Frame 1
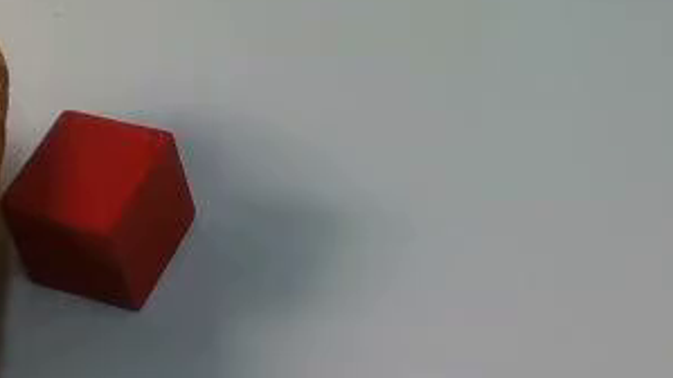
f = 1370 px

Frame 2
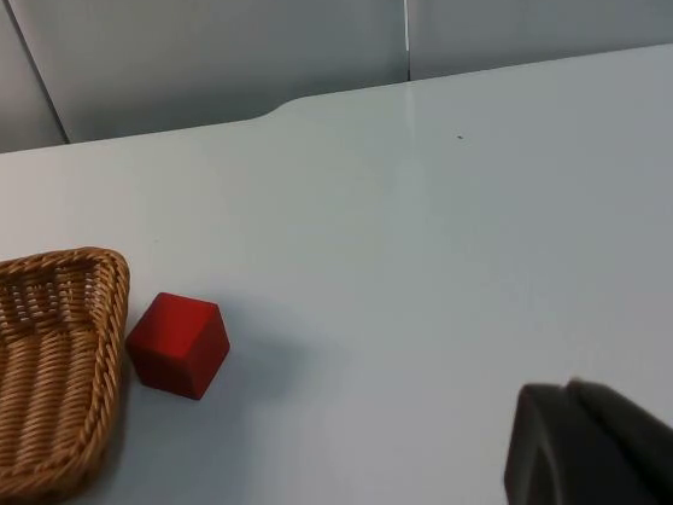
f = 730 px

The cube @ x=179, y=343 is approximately seven centimetres in width.
